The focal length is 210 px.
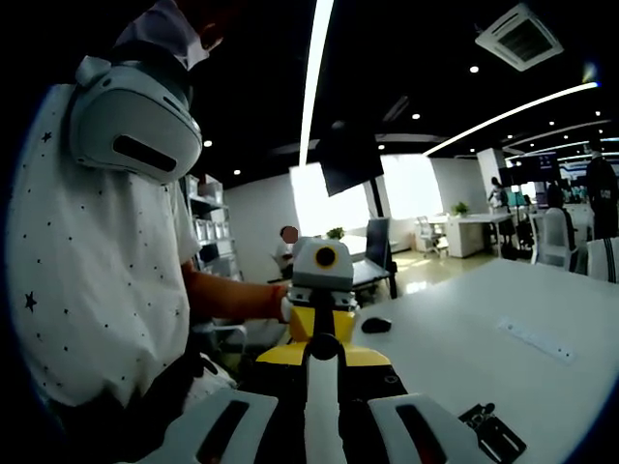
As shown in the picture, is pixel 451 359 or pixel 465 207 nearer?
pixel 451 359

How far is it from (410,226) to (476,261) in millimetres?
2062

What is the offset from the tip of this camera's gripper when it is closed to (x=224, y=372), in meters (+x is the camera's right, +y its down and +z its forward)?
(-0.170, 0.160, 0.161)

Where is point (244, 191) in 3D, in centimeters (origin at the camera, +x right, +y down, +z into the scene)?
(-169.1, -125.8, 434.4)

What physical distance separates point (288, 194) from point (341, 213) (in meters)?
1.24

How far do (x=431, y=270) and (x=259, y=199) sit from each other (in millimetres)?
3794

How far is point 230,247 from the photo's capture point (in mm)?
3260

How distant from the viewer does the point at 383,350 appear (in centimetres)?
50.8

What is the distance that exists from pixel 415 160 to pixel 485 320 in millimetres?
5480

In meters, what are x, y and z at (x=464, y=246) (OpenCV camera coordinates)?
(2.836, -0.004, 3.269)

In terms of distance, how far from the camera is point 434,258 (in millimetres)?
3838

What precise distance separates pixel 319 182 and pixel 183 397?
14.930 feet

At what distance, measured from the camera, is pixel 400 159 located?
4786mm

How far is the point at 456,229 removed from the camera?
10.946ft

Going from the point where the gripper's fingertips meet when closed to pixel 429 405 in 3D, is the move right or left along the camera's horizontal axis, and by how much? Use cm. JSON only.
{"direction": "right", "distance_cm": 3.3}

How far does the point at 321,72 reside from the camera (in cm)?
204.3

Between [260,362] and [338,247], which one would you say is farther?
[338,247]

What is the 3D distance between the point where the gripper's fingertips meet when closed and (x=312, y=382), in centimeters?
41.6

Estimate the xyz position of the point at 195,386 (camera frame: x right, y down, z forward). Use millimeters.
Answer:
(-153, 173, 178)

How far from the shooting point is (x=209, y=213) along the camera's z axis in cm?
290.6

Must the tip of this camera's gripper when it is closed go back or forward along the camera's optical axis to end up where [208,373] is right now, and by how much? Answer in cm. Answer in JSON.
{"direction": "forward", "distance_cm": 10.2}

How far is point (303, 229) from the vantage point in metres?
4.42

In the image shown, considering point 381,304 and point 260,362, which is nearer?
point 260,362

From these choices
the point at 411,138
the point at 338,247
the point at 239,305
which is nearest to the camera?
the point at 338,247

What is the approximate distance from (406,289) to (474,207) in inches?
171.26

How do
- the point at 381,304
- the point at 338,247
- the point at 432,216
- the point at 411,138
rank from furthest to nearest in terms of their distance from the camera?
the point at 432,216, the point at 411,138, the point at 381,304, the point at 338,247

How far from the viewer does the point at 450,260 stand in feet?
11.33
